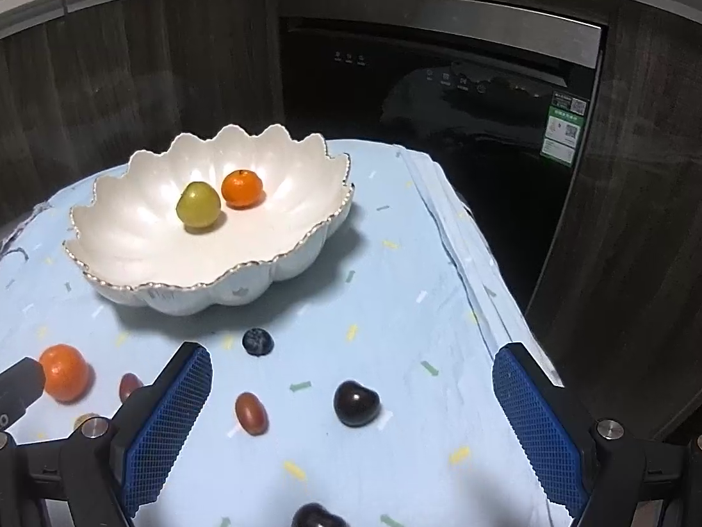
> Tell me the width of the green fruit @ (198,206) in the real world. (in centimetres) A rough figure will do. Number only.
5
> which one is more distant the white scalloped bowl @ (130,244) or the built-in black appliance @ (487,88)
built-in black appliance
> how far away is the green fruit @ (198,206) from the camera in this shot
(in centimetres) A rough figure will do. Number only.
37
